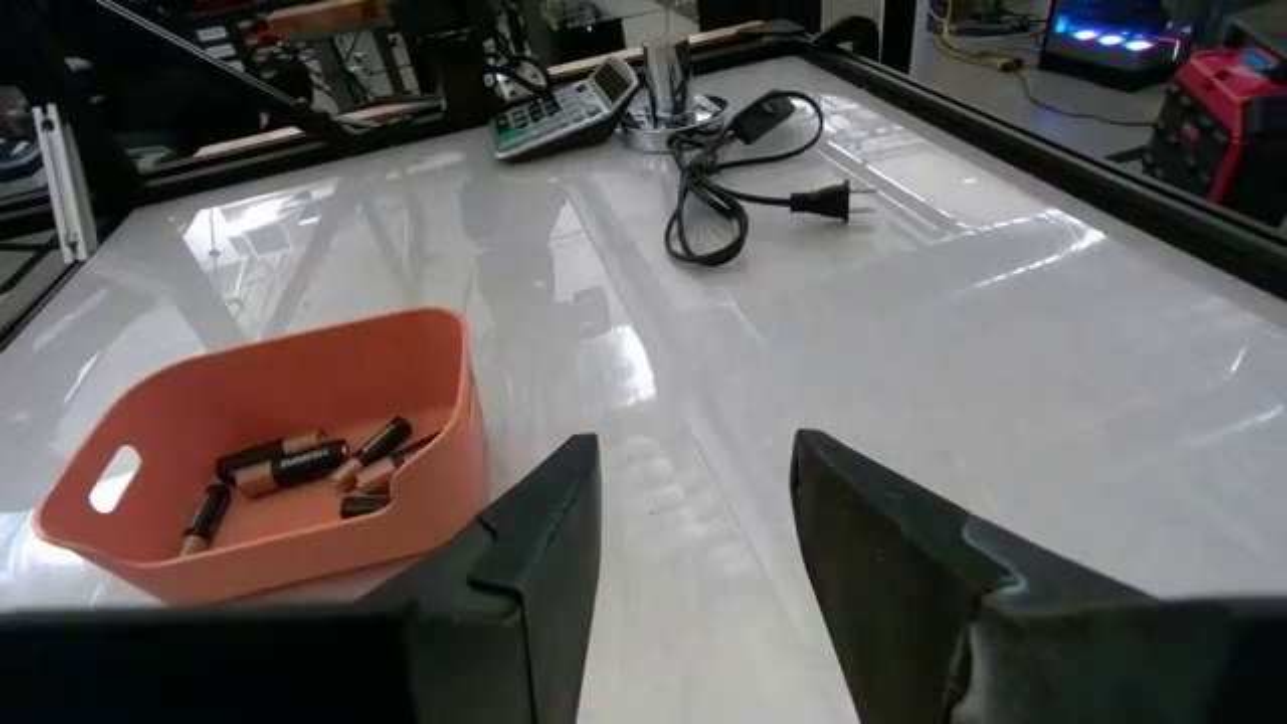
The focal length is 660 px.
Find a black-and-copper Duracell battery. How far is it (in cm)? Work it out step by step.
Location: (383, 443)
Opposite edges: (336, 487), (406, 421)
Apparent size = √((406 − 336)² + (487 − 421)²) = 96 px
Real size ≈ 4.1 cm
Distance from the camera = focal length × real size ÷ apparent size = 660 × 4.1 ÷ 96 = 28.2 cm
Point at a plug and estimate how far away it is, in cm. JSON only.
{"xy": [825, 202], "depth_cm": 40.5}
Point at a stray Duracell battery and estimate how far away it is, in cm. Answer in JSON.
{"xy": [198, 533], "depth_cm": 27.5}
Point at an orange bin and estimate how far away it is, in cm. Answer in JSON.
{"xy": [346, 375], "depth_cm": 30.4}
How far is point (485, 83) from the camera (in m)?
0.674
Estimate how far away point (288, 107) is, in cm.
65.1
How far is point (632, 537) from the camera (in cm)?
25.4
